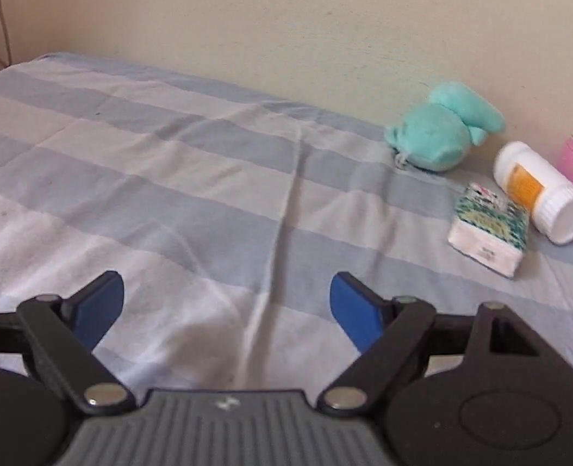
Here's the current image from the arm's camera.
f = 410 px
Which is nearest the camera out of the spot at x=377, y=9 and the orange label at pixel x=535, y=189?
The orange label at pixel x=535, y=189 is closer.
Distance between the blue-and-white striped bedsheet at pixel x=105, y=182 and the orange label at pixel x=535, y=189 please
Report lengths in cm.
33.6 centimetres or so.
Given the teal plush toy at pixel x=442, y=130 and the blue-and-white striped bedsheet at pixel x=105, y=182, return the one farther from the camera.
The teal plush toy is the farther one.
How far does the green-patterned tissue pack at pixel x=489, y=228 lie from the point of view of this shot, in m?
The green-patterned tissue pack at pixel x=489, y=228 sits about 0.244 metres away.
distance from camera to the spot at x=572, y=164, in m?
I'd estimate 0.343 metres.
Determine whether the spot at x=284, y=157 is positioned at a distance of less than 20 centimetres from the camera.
no
